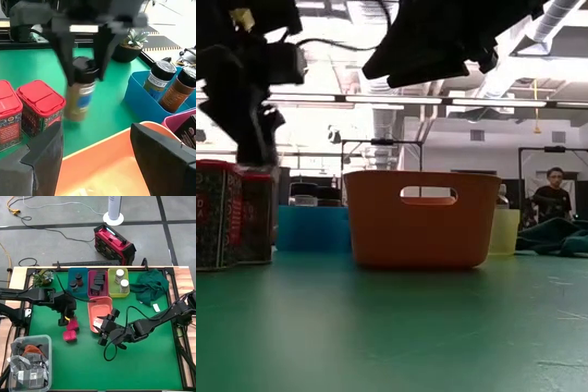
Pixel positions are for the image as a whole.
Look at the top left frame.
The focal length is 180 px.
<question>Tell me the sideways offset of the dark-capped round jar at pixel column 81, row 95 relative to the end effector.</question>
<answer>Left by 0.011 metres.</answer>
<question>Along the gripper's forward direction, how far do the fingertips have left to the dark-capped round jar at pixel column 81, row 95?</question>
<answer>~0.159 metres.</answer>
